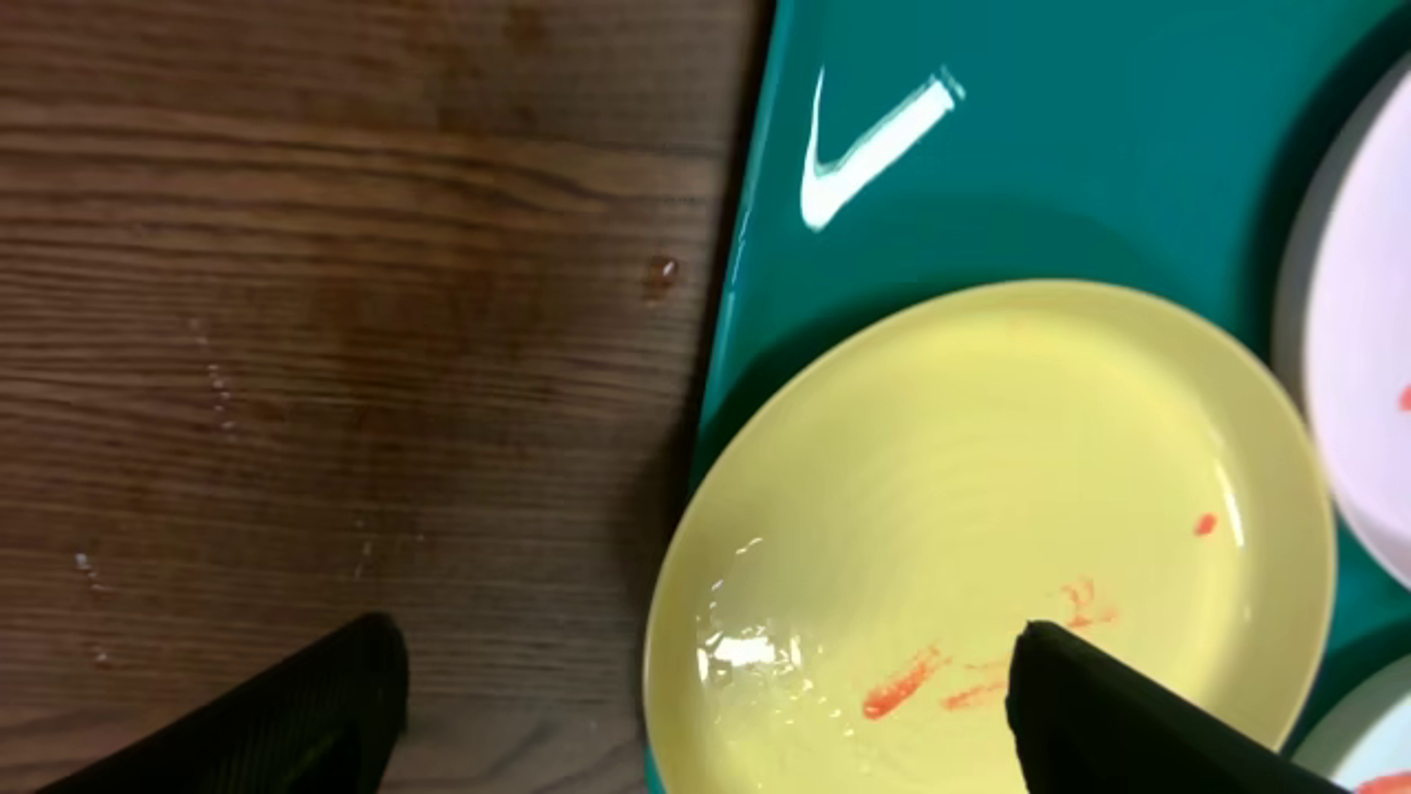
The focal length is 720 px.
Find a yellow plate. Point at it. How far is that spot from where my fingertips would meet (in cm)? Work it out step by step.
Where the fingertips would meet: pixel (702, 653), depth ≈ 9.5 cm
Yellow plate: pixel (1030, 462), depth ≈ 19.4 cm
Forward = object depth - fingertip depth = 19.4 - 9.5 = 9.9 cm
Right of the fingertips ≈ 8.8 cm
Down from the fingertips ≈ -1.7 cm
Straight-line distance = sqrt(forward^2 + right^2 + down^2) = sqrt(9.9^2 + 8.8^2 + (-1.7)^2) = 13.4 cm
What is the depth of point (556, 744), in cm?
20.9
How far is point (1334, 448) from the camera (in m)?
0.198
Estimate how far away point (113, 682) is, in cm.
19.6
